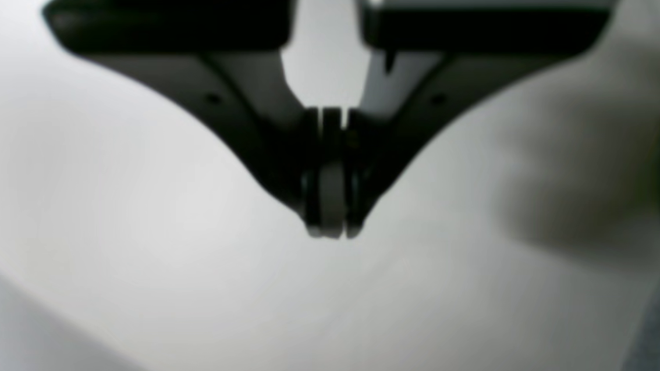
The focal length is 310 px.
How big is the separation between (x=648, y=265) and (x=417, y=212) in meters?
0.156

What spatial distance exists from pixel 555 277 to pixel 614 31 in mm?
157

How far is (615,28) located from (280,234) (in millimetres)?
243

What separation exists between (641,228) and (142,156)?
0.349 metres

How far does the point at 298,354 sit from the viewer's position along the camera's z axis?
267 millimetres

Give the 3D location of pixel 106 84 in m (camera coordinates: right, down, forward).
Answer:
(-0.160, -0.072, 0.224)

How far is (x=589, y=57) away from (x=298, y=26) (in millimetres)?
171

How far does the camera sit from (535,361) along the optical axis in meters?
0.242

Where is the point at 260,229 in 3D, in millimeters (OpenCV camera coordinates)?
(-54, 34, 239)

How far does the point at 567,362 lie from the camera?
9.40 inches

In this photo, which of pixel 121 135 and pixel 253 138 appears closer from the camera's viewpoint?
pixel 253 138

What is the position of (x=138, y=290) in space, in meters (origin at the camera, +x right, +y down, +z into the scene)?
(-0.166, 0.091, 0.270)

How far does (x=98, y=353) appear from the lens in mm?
296

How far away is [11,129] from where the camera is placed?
0.244m

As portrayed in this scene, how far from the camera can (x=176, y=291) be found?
26.5 cm

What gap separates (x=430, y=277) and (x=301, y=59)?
0.179 m

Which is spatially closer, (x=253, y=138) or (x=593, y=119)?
(x=253, y=138)

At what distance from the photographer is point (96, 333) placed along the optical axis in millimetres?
289

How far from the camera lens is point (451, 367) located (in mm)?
252

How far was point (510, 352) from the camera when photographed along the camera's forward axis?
9.52 inches

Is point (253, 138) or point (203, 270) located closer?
point (253, 138)
